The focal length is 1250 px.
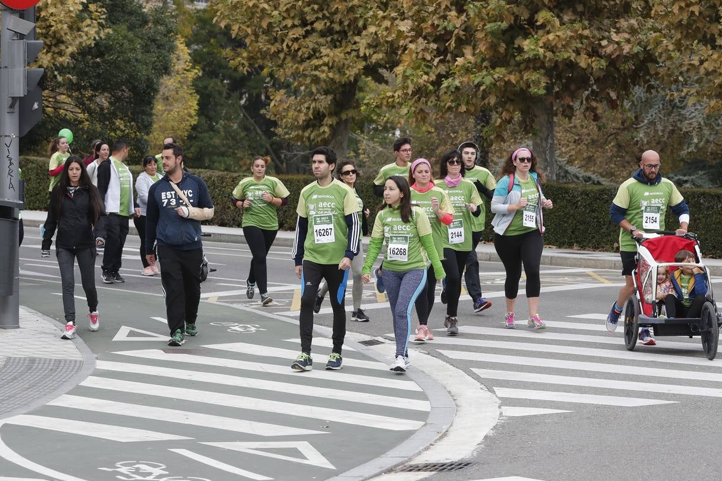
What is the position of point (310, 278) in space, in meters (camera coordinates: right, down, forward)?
(-0.43, 0.32, 10.46)

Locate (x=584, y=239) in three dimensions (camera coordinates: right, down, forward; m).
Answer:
(4.50, -0.02, 25.16)

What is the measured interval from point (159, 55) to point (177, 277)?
3843 cm

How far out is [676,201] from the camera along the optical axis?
12375mm

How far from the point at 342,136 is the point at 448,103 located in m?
7.22

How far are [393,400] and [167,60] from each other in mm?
41474

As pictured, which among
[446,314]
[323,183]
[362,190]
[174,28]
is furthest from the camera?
[174,28]

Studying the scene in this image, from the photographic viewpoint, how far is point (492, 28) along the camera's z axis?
24835 mm

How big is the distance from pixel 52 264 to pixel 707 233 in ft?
39.2

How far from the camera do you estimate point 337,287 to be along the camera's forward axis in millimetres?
10452

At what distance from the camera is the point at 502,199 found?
12835mm

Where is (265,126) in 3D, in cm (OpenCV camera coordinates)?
(-551, -660, 7250)

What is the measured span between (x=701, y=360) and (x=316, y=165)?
3887 millimetres

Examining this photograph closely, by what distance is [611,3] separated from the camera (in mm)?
25844

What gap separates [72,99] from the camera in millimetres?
47948

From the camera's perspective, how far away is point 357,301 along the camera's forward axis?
13.9 meters

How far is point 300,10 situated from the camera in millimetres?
30558

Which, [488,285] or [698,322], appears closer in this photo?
[698,322]

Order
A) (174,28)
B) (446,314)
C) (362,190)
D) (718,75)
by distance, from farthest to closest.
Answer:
(174,28), (362,190), (718,75), (446,314)

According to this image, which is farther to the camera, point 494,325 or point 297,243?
point 494,325

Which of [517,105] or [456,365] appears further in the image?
[517,105]

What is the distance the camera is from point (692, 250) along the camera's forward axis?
37.9ft

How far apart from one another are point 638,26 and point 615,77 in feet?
4.10
